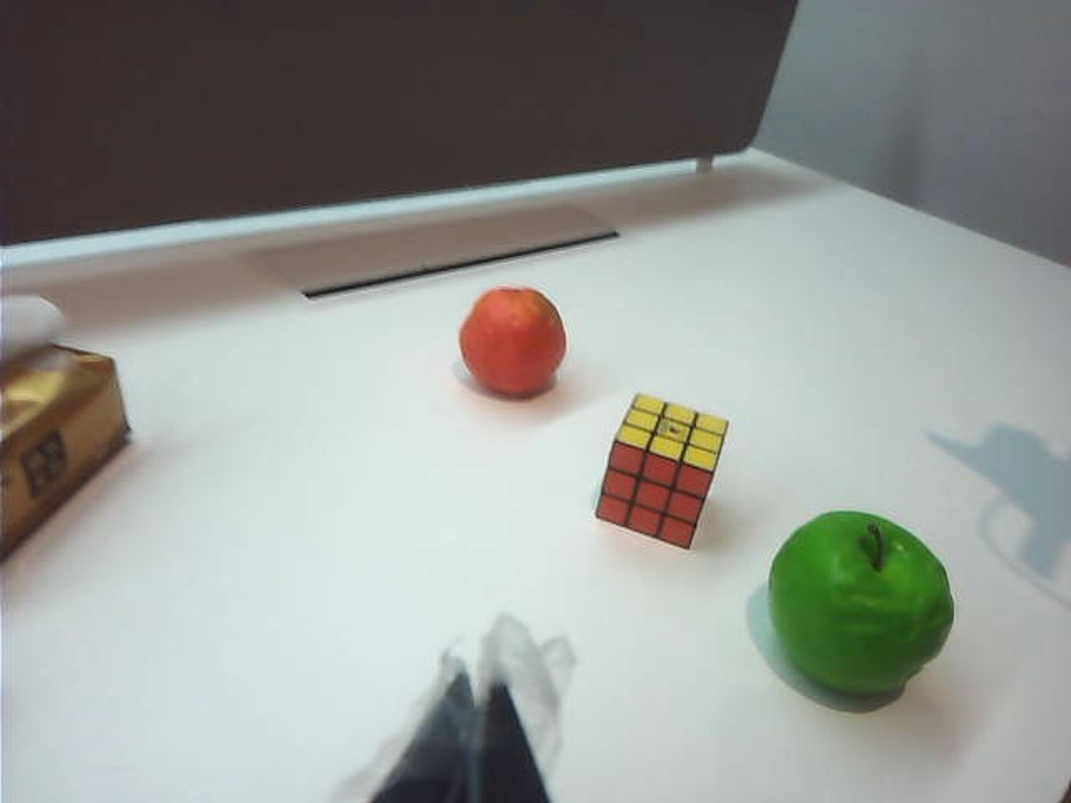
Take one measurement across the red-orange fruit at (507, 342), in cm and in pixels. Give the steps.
Actual size ≈ 7.3 cm
Edge pixels: (459, 342), (566, 342)
Size in the image = 566 - 459 = 107 px
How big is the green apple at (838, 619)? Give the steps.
Actual size ≈ 8.4 cm
Edge pixels: (793, 665), (919, 540)
Size in the image = sqrt((919 - 793)^2 + (665 - 540)^2) = 177 px
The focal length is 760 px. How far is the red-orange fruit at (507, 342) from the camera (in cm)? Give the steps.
Distance = focal length * actual size / size in the image = 760 * 7.3 / 107 = 51.9 cm
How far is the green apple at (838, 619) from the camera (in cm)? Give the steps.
Distance = focal length * actual size / size in the image = 760 * 8.4 / 177 = 36.1 cm
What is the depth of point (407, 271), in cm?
67.5
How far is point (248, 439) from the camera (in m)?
0.455
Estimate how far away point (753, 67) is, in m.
1.023
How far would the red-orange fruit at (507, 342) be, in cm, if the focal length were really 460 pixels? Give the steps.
Distance = focal length * actual size / size in the image = 460 * 7.3 / 107 = 31.4 cm
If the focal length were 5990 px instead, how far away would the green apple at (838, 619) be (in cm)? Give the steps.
Distance = focal length * actual size / size in the image = 5990 * 8.4 / 177 = 284.3 cm
